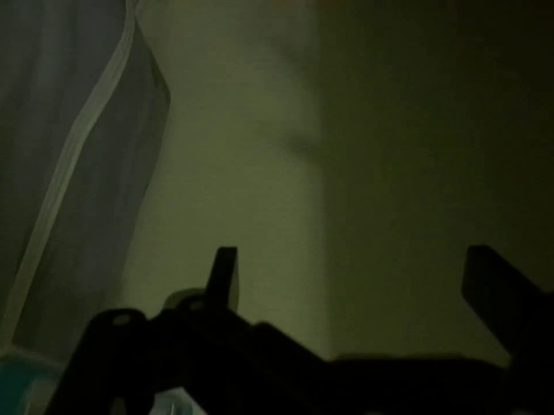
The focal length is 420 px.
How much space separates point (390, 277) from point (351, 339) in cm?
14.1

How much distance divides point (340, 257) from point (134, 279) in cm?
38.2

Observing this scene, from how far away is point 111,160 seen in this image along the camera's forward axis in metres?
0.701

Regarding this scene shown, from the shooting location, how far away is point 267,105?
0.947 m

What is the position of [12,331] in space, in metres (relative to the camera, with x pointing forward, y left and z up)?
(0.487, 0.305, -0.143)

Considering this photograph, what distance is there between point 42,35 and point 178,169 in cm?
40.2

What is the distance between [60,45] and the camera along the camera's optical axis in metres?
0.527

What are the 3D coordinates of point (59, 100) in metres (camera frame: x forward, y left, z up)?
(0.546, 0.280, 0.139)

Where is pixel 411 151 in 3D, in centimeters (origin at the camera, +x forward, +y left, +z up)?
(91.4, -29.0, 12.0)

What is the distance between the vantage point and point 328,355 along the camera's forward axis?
730mm

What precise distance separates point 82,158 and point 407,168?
2.054ft

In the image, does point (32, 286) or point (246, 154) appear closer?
point (32, 286)

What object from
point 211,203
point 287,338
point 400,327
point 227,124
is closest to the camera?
point 287,338

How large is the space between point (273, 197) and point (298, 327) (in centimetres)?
25.8

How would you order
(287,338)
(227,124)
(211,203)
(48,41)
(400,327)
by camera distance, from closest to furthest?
1. (287,338)
2. (48,41)
3. (400,327)
4. (211,203)
5. (227,124)

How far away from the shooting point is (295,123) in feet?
3.060

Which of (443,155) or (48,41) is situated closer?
(48,41)

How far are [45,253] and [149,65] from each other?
408 millimetres

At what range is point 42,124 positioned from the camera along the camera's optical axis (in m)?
0.519

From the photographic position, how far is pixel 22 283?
50.0cm

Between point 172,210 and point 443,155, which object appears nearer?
point 172,210

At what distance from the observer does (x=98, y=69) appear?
624 mm

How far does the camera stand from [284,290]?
0.775 metres
